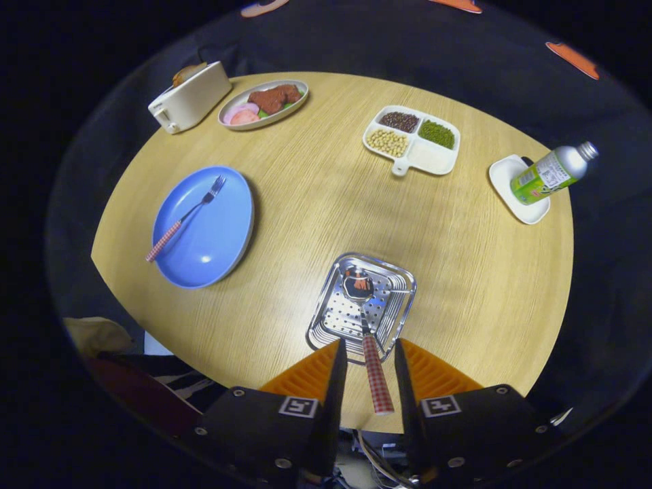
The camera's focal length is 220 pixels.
Estimate the distance between the camera and the small white dish at 528,214. A rough figure will do. 246 millimeters.
Could you estimate how far the round wooden table at 311,197 is from the camera? A rough figure will do. 299 millimeters.
Please tell me the depth of the divided bean tray as seen from the camera. A rough figure will do. 285 millimeters.
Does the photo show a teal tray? No.
